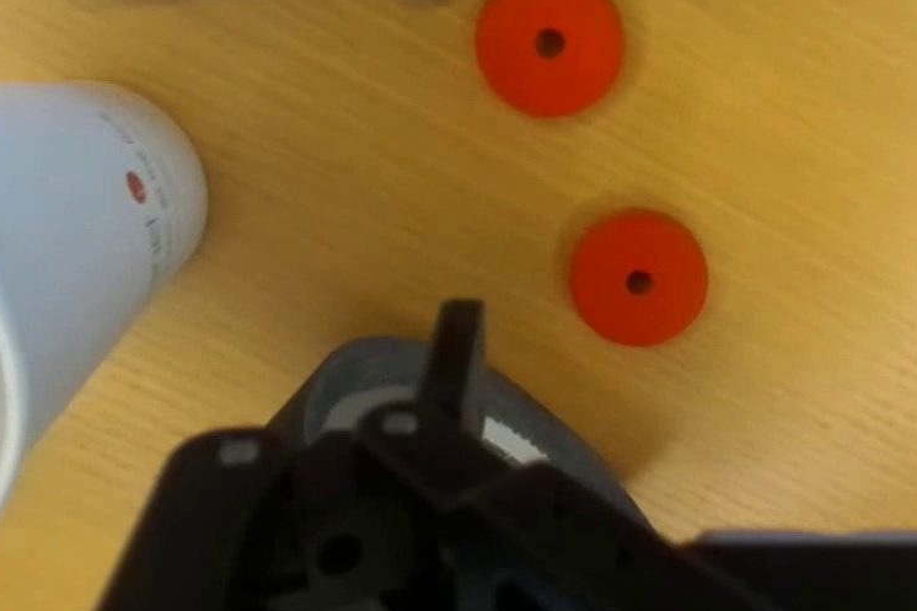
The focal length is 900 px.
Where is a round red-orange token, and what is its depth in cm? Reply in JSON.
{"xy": [547, 36], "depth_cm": 22.4}
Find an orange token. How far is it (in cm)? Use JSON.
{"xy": [639, 267], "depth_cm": 23.8}
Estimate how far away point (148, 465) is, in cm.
26.9
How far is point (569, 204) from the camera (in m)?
0.24
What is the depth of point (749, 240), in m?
0.24
